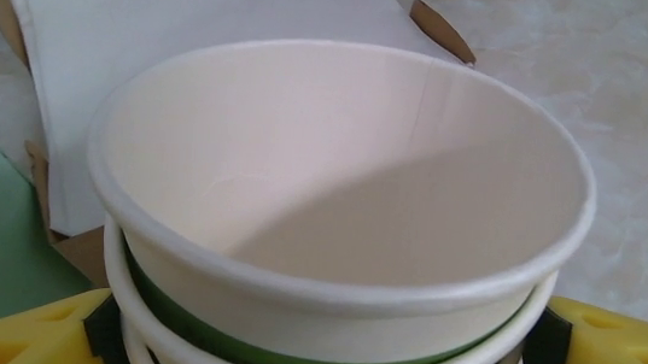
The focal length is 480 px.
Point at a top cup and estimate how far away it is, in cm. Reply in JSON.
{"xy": [345, 209], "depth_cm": 13.9}
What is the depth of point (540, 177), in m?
0.099
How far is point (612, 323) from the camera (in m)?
0.079
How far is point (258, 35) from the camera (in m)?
0.266
